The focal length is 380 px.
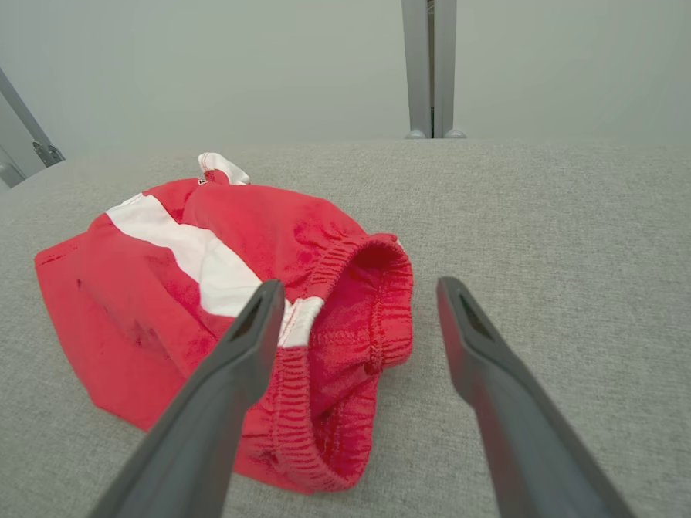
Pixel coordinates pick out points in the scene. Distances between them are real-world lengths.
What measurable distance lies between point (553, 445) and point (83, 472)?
22.4 cm

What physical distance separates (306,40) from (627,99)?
0.509 meters

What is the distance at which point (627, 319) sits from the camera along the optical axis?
0.194 m

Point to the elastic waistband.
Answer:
(315, 414)

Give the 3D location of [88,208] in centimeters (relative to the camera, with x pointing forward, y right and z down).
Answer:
(38.4, -26.2, -5.1)

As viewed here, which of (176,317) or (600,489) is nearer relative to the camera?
(600,489)

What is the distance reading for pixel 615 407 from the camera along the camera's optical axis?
0.541 ft

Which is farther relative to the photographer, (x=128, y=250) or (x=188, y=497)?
(x=128, y=250)

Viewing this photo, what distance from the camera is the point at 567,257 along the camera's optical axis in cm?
23.0

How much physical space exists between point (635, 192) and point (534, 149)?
97 millimetres

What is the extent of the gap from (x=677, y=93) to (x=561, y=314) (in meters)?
0.552

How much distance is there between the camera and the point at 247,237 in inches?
8.50

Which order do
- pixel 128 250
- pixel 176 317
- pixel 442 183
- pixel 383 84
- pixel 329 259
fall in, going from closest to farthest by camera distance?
1. pixel 329 259
2. pixel 176 317
3. pixel 128 250
4. pixel 442 183
5. pixel 383 84

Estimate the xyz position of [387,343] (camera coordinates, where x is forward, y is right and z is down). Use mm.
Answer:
(163, 18, 36)

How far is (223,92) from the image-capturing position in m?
0.756

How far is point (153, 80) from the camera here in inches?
31.02

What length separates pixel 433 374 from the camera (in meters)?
0.189

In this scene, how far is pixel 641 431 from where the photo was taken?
15.7cm
